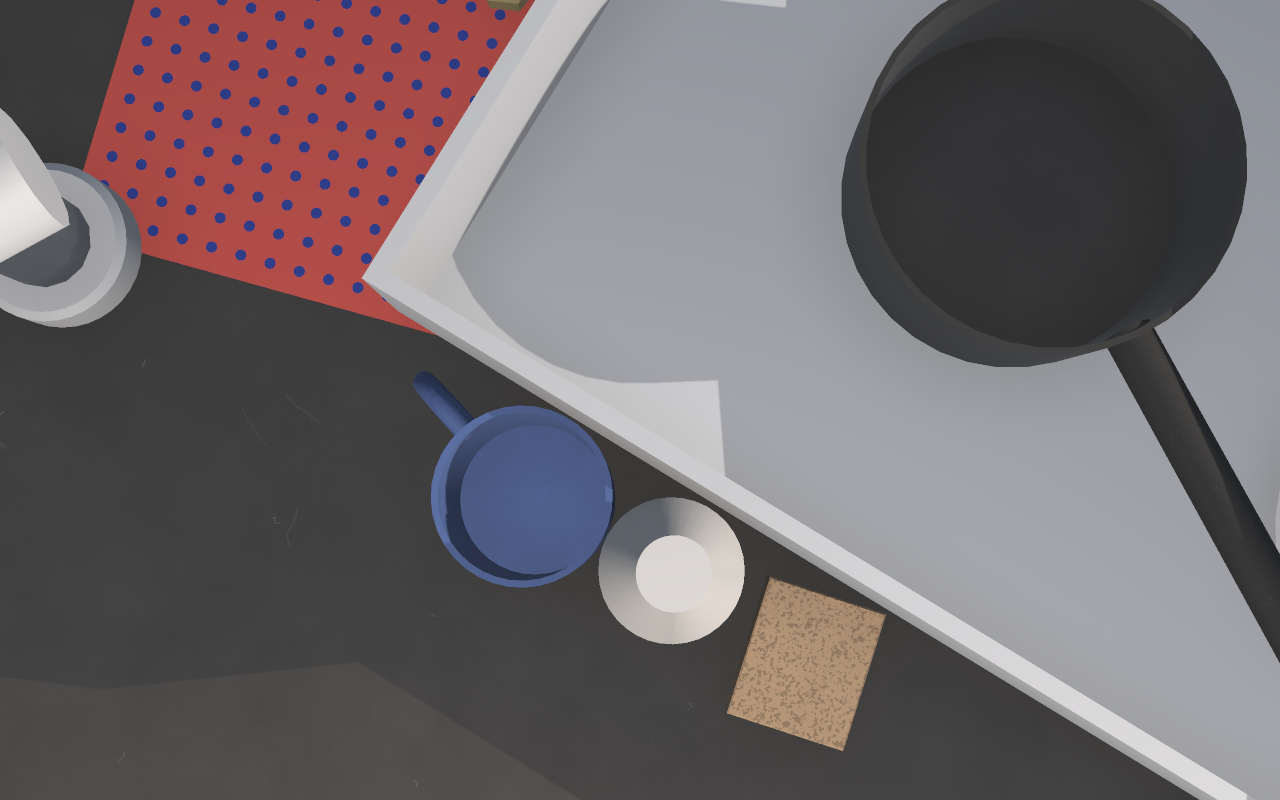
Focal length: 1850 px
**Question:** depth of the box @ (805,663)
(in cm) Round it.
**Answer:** roughly 87 cm

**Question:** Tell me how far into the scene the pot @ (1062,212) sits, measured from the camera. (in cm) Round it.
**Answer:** roughly 90 cm

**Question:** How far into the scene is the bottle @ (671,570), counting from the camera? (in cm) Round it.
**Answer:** roughly 72 cm

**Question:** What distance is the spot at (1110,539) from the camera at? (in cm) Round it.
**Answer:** roughly 89 cm

